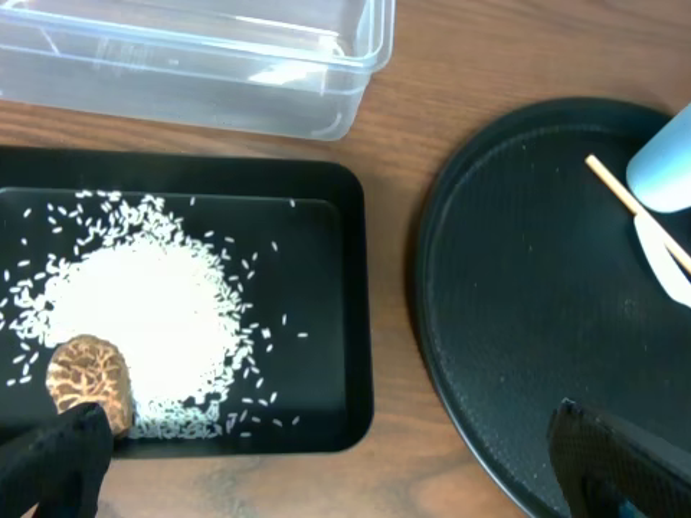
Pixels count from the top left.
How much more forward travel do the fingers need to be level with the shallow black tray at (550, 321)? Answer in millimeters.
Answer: 218 millimeters
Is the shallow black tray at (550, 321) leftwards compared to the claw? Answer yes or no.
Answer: No
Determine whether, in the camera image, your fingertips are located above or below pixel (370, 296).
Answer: Below
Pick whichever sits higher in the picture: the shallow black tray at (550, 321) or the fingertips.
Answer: The shallow black tray at (550, 321)
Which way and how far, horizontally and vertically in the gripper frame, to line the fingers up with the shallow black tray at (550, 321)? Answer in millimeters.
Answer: Right 162 millimeters / down 120 millimeters
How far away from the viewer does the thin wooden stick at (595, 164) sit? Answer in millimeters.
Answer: 394 millimeters
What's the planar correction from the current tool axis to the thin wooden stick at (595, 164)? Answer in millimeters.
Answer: Right 223 millimeters / down 29 millimeters
